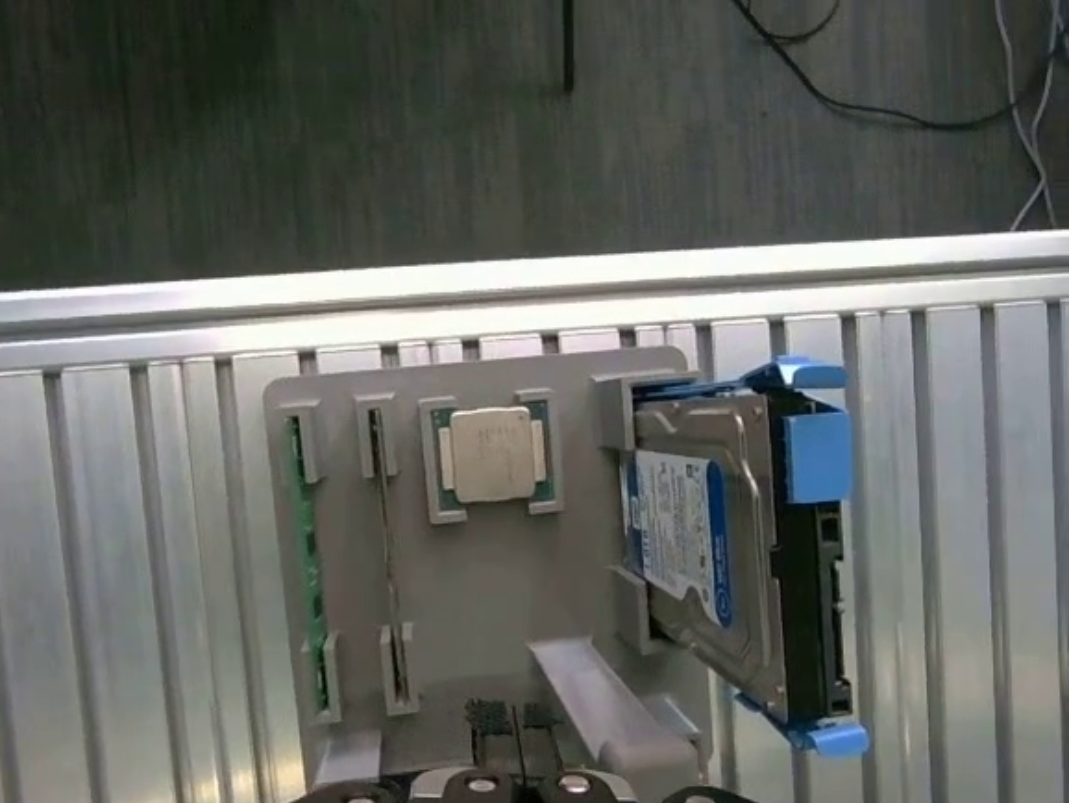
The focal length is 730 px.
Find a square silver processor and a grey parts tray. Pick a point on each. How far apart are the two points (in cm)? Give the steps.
Square silver processor: at (491, 448), depth: about 34.2 cm
Grey parts tray: at (426, 596), depth: about 35.4 cm
Gap across the image: about 7.8 cm
Depth gap = 35.4 - 34.2 = 1.2 cm
Total distance = sqrt(gap across the image^2 + depth gap^2) = sqrt(7.8^2 + 1.2^2) = 7.9 cm
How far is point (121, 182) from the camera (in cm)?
112.7
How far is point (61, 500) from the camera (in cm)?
34.5
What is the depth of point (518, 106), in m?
1.201
